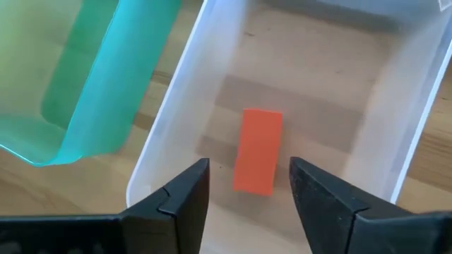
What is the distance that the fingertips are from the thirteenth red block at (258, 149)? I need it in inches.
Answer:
roughly 2.4 inches
